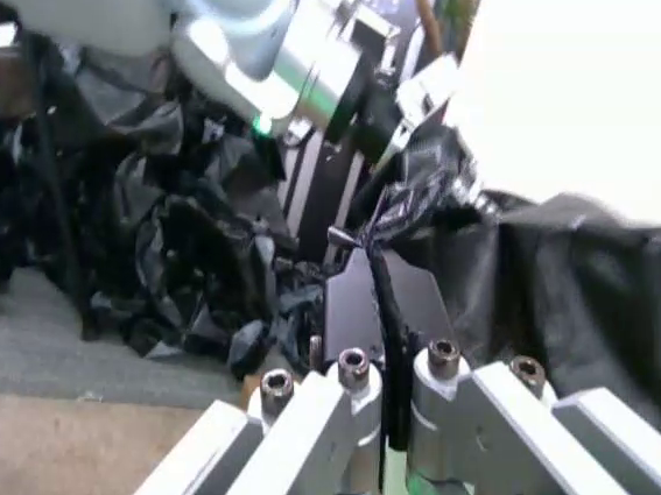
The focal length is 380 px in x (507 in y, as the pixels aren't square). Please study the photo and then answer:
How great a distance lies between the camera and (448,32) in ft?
4.12

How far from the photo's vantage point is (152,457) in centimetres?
61.7

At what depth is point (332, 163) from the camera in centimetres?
131.0

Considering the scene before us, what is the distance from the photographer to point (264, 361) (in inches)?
33.87
